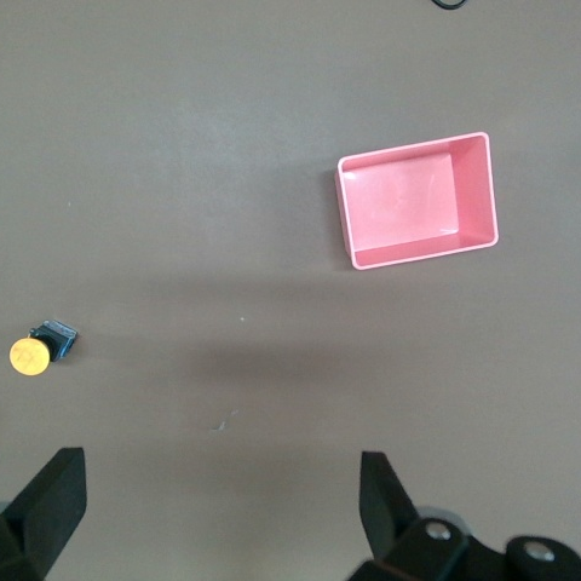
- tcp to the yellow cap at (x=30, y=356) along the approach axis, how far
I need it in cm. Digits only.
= 30.0
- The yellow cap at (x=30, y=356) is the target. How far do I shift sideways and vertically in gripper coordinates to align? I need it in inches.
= 8.4 left and 1.5 down
